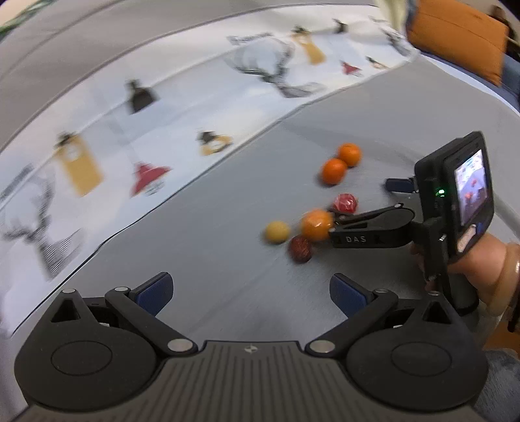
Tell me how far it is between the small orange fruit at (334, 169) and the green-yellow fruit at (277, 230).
0.122 metres.
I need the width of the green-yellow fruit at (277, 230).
0.029 metres.
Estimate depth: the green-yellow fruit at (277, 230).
0.276 metres.
